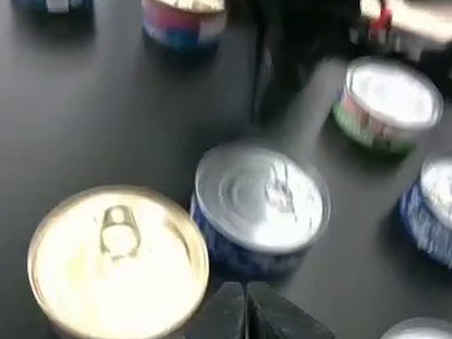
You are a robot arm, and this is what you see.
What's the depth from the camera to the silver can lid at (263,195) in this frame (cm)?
26.4 centimetres
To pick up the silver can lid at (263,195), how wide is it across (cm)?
8.5 centimetres
